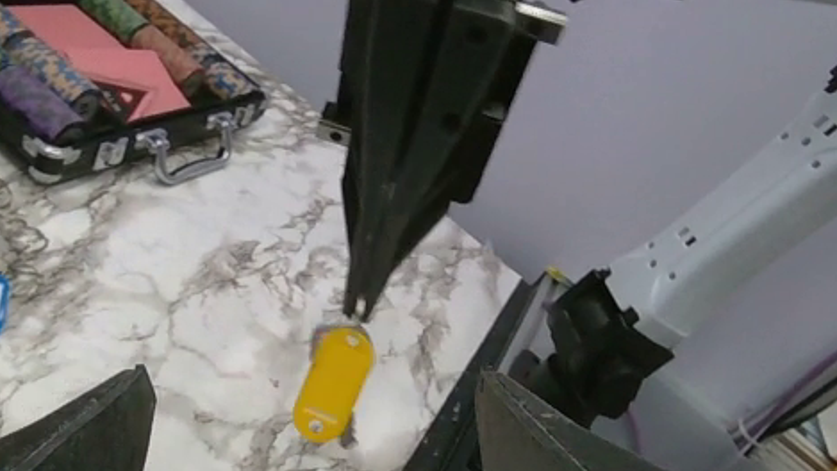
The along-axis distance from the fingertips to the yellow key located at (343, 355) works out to 77 millimetres.
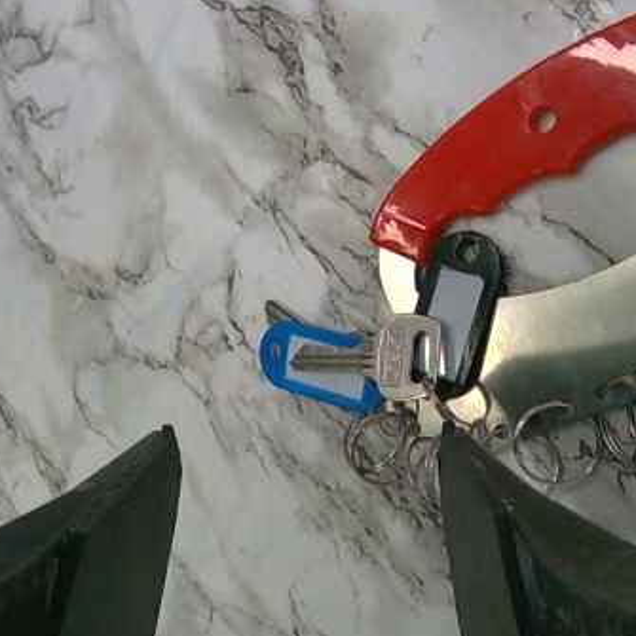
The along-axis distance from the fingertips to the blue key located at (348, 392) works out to 56 millimetres.
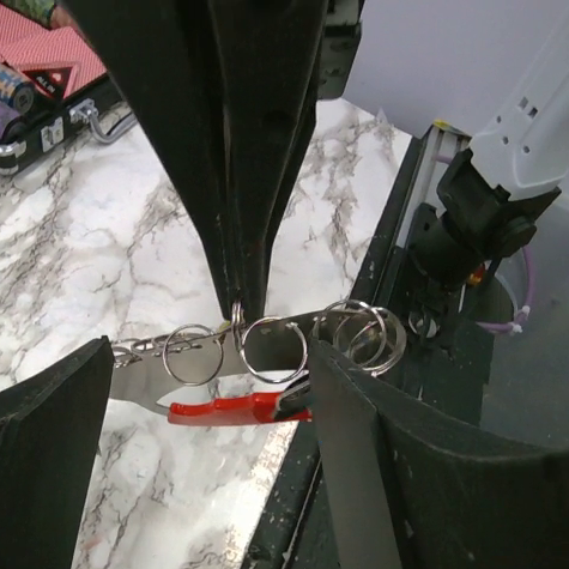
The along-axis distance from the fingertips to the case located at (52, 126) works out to 312 millimetres.
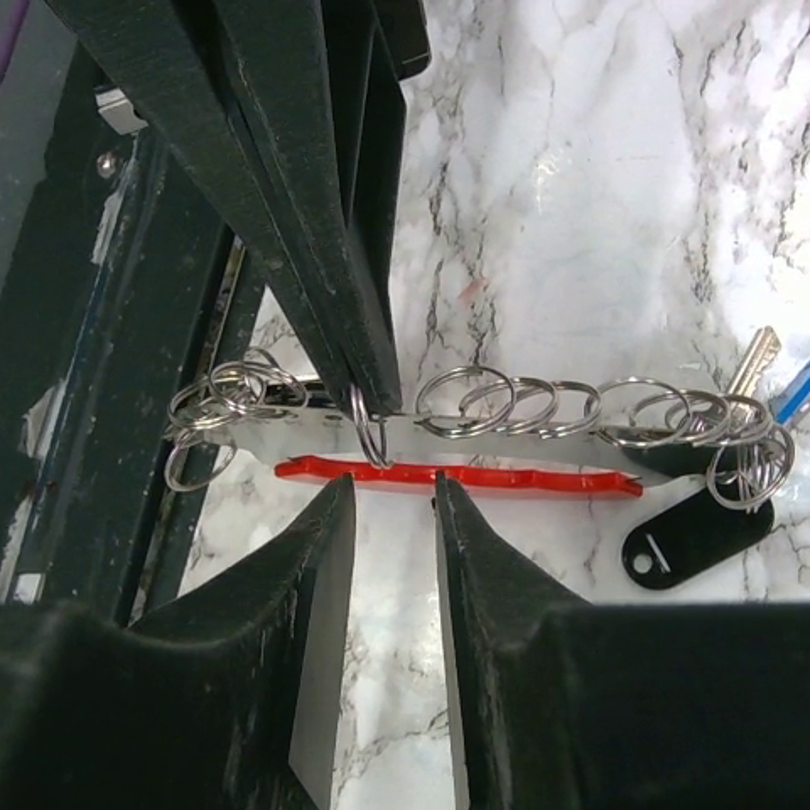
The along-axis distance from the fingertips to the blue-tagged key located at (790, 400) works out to 53 millimetres.
